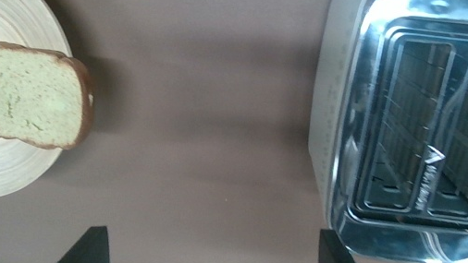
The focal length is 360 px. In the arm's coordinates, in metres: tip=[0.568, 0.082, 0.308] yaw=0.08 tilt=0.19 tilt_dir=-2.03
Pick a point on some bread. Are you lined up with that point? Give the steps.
Bread: at (34, 106)
Going straight down, the gripper lands at: (253, 88)
Error right in the picture ~ -0.266 m
Error up in the picture ~ -0.013 m
Picture right, in the arm's axes = (cos(yaw), sin(yaw)) = (cos(0.08), sin(0.08)) = (0.997, 0.080)
Picture up, in the arm's axes = (-sin(yaw), cos(yaw)) = (-0.080, 0.997)
Move = error right * picture right + error up * picture up = -0.266 * (0.997, 0.080) + (-0.013) * (-0.080, 0.997) = (-0.264, -0.034) m
New position = tip + move = (0.568, 0.082) + (-0.264, -0.034) = (0.304, 0.048) m
Distance to move = sqrt((-0.264)**2 + (-0.034)**2) = 0.266 m
Lined up (within 0.02 m)? 0.266 >= 0.02, so no
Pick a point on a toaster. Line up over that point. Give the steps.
Toaster: at (428, 125)
Going straight down, the gripper lands at: (253, 88)
Error right in the picture ~ 0.146 m
Error up in the picture ~ 0.012 m (measured in the arm's xy plane; from this camera angle, the point appears below the landing spot)
Picture right, in the arm's axes = (cos(yaw), sin(yaw)) = (cos(0.08), sin(0.08)) = (0.997, 0.080)
Picture up, in the arm's axes = (-sin(yaw), cos(yaw)) = (-0.080, 0.997)
Move = error right * picture right + error up * picture up = 0.146 * (0.997, 0.080) + 0.012 * (-0.080, 0.997) = (0.145, 0.024) m
New position = tip + move = (0.568, 0.082) + (0.145, 0.024) = (0.713, 0.106) m
Distance to move = sqrt(0.145**2 + 0.024**2) = 0.147 m
Lined up before the move (within 0.02 m)? 0.147 >= 0.02, so no
